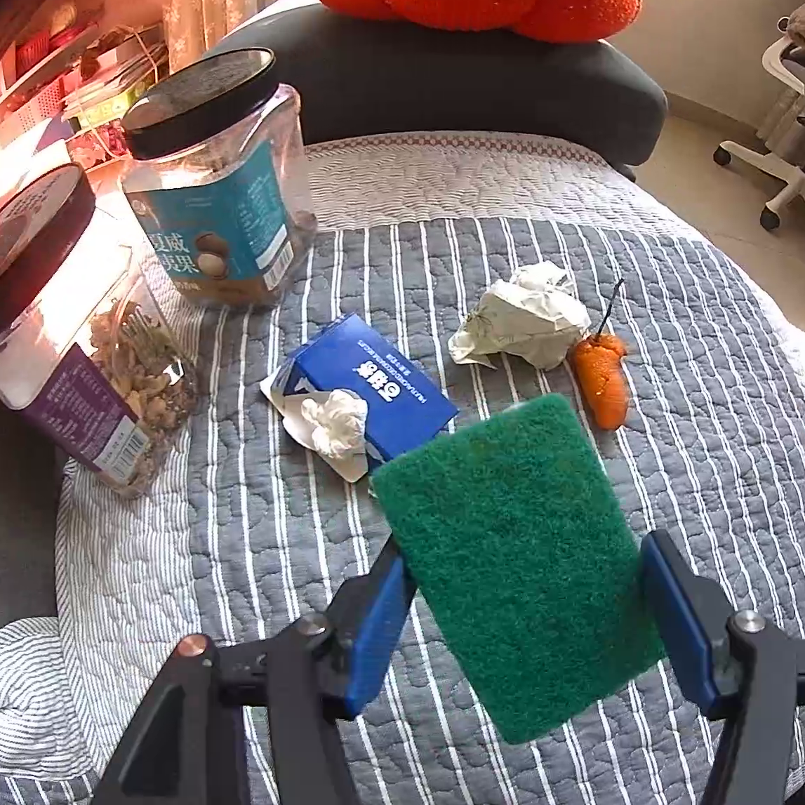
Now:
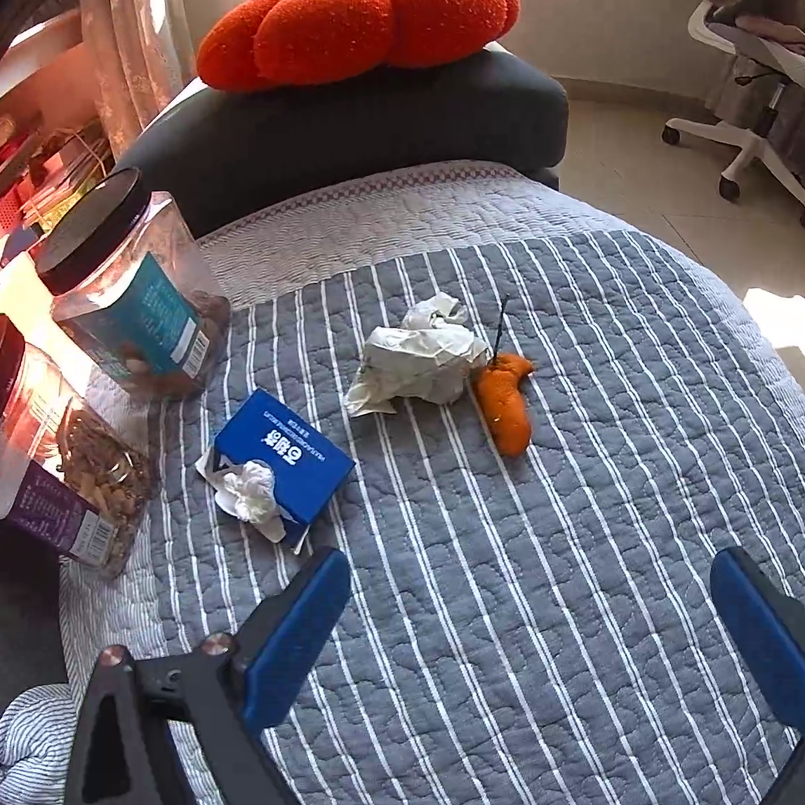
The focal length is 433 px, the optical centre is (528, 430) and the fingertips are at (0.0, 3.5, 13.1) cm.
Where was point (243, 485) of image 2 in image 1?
[326, 415]
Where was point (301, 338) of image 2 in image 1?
[397, 274]
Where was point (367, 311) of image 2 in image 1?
[469, 261]
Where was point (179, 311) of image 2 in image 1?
[276, 214]
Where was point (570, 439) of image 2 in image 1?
[653, 425]
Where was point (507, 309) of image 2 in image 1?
[602, 292]
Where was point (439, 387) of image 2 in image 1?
[544, 351]
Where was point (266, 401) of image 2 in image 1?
[362, 330]
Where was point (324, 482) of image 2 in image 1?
[424, 425]
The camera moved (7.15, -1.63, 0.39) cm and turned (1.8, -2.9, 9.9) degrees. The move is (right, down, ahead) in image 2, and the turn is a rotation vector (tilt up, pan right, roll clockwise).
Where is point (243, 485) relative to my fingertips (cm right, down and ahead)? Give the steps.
Same point in image 1: (326, 415)
Lens distortion: too large to triangulate
Estimated depth ≈ 21.1 cm
Right of the camera ≈ -16.6 cm
Down from the camera ≈ 3.3 cm
Offset = (right, down, depth) - fingertips = (-16.6, 3.3, 21.1) - (0.0, 3.5, 13.1) = (-16.6, -0.2, 8.0) cm
If I closed now, would that point be between the fingertips? no
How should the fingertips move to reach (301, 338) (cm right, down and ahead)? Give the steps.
Same point in image 1: (397, 274)
Lens distortion: too large to triangulate
Estimated depth ≈ 27.6 cm
Right of the camera ≈ -16.3 cm
Down from the camera ≈ -6.6 cm
Offset = (right, down, depth) - fingertips = (-16.3, -6.6, 27.6) - (0.0, 3.5, 13.1) = (-16.3, -10.1, 14.5) cm
If I closed now, would that point be between the fingertips? no
